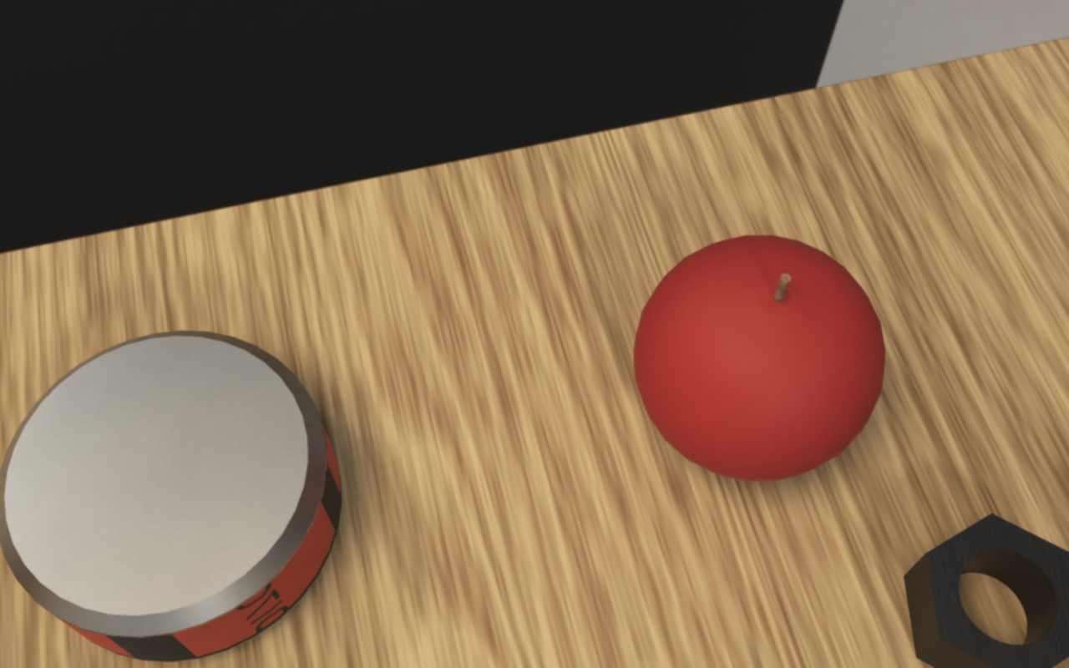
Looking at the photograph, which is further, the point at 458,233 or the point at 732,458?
the point at 458,233

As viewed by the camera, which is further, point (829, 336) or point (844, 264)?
point (844, 264)

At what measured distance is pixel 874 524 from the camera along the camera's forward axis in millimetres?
315

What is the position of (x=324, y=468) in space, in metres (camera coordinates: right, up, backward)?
(-0.055, -0.035, -0.290)

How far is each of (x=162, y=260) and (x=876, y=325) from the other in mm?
221

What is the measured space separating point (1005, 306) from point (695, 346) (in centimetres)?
12.8

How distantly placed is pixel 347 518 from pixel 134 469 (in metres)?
0.06

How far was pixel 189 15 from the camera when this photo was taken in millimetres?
612

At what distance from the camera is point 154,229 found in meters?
0.36

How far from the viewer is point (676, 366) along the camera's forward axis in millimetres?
284

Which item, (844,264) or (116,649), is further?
(844,264)

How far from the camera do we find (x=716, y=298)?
282 millimetres

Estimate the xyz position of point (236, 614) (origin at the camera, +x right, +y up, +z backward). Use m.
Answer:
(-0.074, -0.069, -0.276)

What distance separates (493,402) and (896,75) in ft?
0.63

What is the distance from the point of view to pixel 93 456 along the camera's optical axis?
0.945 ft

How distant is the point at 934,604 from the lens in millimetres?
283

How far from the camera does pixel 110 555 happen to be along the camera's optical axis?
0.903ft
